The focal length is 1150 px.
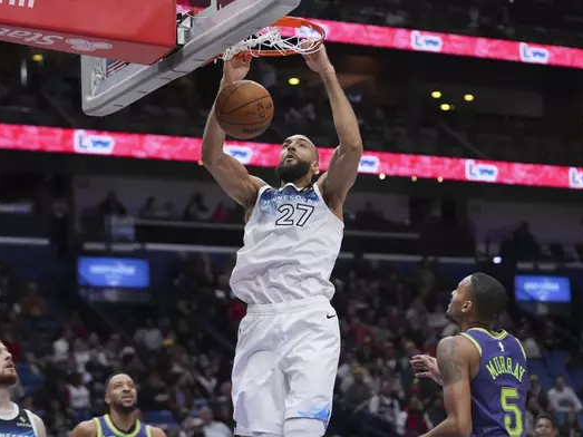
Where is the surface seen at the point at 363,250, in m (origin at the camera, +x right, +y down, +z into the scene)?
(1.28, 0.56, 20.41)

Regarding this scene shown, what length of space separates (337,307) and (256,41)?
1224 cm

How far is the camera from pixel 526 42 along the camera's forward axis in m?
19.7

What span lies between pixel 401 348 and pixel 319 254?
11460 mm

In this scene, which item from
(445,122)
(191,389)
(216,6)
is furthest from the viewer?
(445,122)

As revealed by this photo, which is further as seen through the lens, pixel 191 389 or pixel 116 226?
pixel 116 226

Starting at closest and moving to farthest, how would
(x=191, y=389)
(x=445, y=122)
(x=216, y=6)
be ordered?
(x=216, y=6) → (x=191, y=389) → (x=445, y=122)

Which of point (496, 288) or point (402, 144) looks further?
point (402, 144)

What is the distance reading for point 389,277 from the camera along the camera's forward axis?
1900 centimetres

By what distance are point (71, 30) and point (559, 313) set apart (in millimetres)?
17804

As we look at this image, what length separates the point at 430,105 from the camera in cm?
2277

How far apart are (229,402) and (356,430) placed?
5.19ft

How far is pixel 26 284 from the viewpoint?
51.9 feet

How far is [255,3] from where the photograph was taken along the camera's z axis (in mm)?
4635

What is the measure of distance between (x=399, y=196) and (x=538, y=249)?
285 centimetres

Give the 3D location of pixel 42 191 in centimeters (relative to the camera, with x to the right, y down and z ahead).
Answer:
(-407, -45, 1893)

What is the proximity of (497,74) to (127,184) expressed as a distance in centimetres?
826

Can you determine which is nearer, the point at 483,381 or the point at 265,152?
the point at 483,381

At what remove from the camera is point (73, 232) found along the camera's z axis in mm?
18177

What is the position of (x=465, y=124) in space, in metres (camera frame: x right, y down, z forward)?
(3.13, -1.69, 20.70)

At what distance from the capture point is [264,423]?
508cm

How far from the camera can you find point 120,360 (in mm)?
14405

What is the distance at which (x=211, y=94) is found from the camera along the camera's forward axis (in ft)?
66.7
